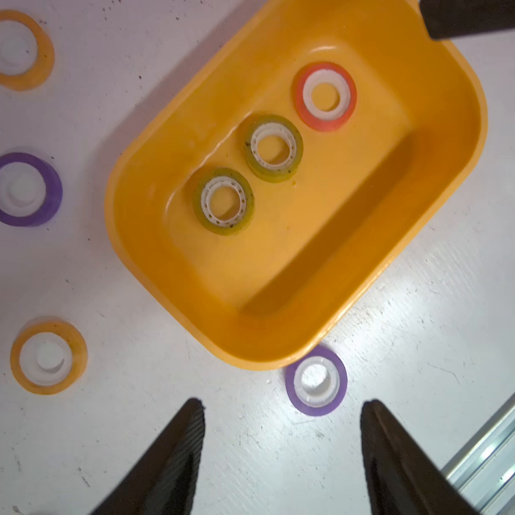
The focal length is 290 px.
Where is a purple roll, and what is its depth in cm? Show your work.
Location: (315, 401)
Endpoints: (291, 402), (343, 365)
Size in pixels = √((343 - 291)² + (402 - 365)²) = 64 px
True size ≈ 5.4 cm
Depth = focal length · true size / size in pixels = 290 · 5.4 / 64 = 24.5 cm
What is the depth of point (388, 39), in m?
0.235
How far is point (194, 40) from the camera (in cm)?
24.0
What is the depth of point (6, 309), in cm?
23.1
